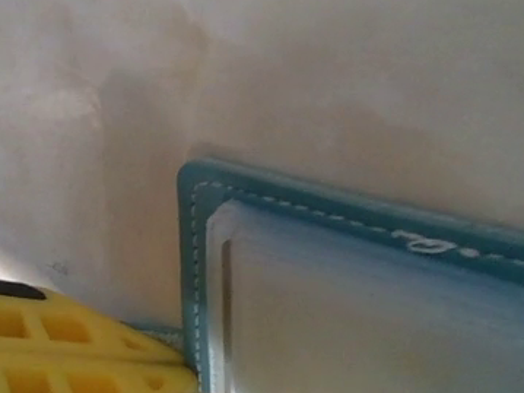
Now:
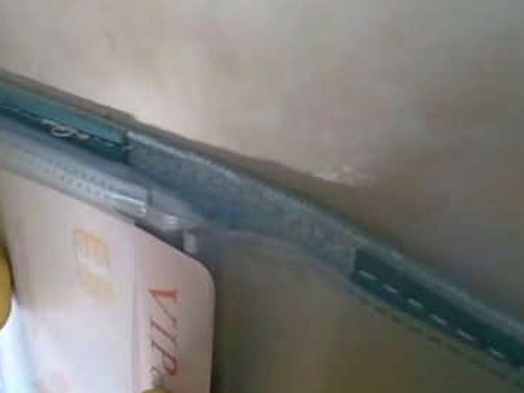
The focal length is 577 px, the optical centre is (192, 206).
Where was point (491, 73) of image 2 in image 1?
out of view
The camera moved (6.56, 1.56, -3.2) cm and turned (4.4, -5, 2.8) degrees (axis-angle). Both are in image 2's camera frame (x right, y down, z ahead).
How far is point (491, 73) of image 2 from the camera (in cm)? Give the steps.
Match in image 1: out of view, so can't triangulate
Estimated depth ≈ 5.5 cm
